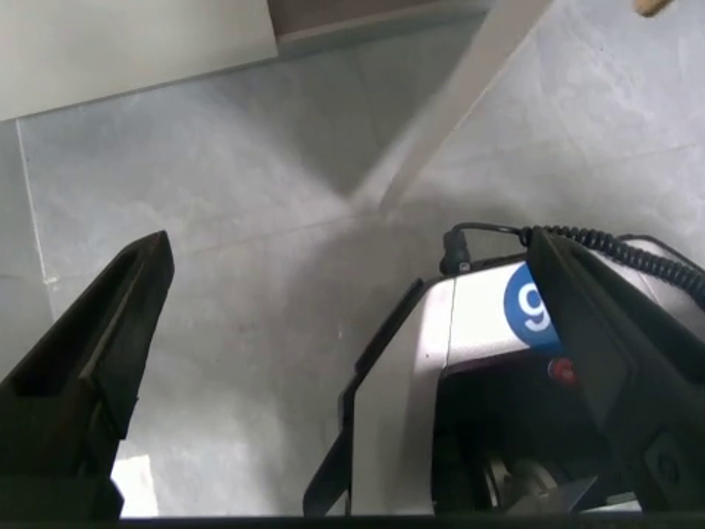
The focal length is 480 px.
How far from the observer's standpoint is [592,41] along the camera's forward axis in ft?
2.31

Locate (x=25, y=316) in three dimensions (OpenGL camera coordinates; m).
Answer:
(-0.446, -0.071, -0.624)

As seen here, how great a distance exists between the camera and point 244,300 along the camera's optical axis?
0.70 meters

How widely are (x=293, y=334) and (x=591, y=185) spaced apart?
0.49 m

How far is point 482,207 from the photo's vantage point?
727 mm

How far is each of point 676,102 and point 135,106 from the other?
77.7 centimetres

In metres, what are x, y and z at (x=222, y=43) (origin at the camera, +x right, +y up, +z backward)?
(-0.162, 0.274, -0.590)

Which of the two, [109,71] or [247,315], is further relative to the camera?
[247,315]

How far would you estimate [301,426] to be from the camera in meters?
0.71

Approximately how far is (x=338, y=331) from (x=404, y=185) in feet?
0.76

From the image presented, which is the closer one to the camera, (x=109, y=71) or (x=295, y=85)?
(x=109, y=71)

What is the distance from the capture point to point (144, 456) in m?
0.69

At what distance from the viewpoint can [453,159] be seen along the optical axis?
2.377 feet

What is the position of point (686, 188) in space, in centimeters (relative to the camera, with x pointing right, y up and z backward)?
(48.9, 11.1, -74.7)

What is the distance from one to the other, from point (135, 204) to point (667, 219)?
2.590 feet

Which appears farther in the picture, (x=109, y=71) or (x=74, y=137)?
(x=74, y=137)

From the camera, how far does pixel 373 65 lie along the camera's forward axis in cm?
68.3

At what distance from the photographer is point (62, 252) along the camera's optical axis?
69.3 cm

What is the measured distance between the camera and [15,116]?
60.2 cm

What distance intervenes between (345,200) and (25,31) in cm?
43.1

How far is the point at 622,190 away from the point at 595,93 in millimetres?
146
